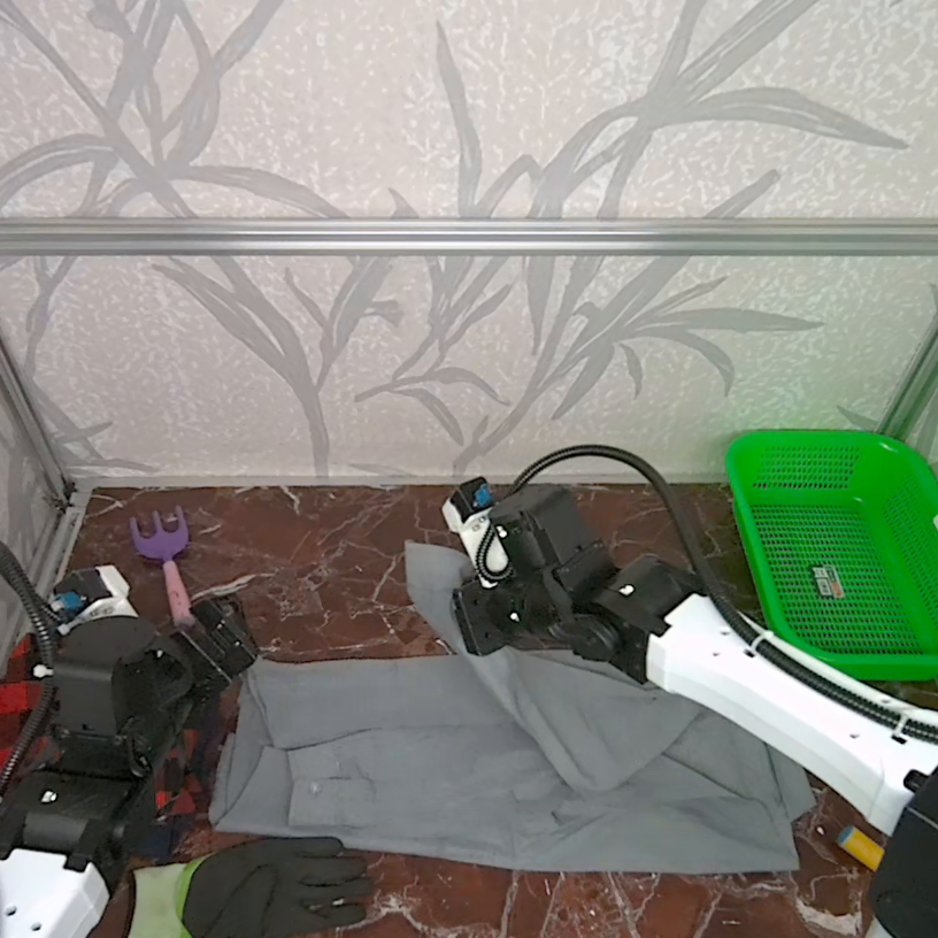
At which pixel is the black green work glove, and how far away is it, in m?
(286, 882), 0.858 m
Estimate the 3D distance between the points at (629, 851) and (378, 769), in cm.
28.4
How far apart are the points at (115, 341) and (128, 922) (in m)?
0.70
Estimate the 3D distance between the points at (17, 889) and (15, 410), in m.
0.81
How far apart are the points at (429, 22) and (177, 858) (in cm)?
88.6
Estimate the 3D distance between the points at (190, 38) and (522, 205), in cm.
38.4
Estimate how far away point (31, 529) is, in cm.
123.2
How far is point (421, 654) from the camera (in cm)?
106.5
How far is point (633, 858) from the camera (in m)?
0.89
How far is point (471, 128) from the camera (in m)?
0.90
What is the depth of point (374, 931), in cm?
84.9
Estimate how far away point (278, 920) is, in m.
0.85
